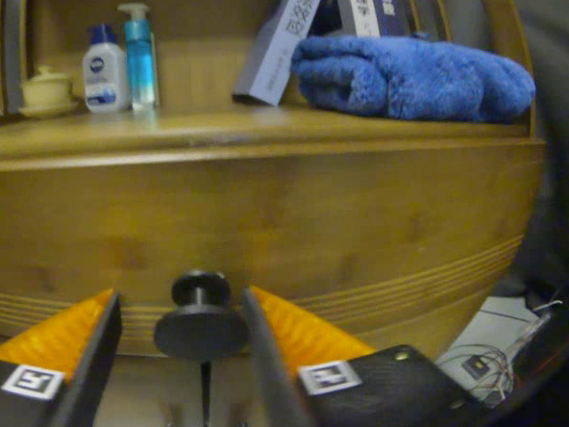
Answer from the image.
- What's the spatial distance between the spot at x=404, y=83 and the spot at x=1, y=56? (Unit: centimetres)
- Close to 48.3 cm.
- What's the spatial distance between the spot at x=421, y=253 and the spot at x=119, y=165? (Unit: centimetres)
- Close to 17.8 cm.
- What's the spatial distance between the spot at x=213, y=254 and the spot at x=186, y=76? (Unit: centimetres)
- Close to 41.0 cm.
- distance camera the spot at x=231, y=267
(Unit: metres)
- Close to 0.153 m.
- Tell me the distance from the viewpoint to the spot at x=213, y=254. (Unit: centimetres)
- The depth is 14.7 cm.
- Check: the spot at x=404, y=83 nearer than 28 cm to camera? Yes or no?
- Yes
